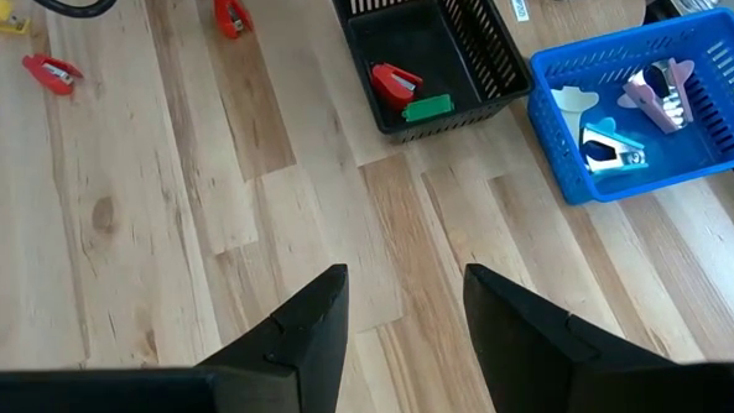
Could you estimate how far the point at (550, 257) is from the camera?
0.291 m.
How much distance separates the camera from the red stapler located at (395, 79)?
0.318 m.
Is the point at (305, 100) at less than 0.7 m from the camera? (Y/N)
Y.
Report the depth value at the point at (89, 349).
0.282 m.
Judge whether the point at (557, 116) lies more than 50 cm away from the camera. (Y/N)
N.
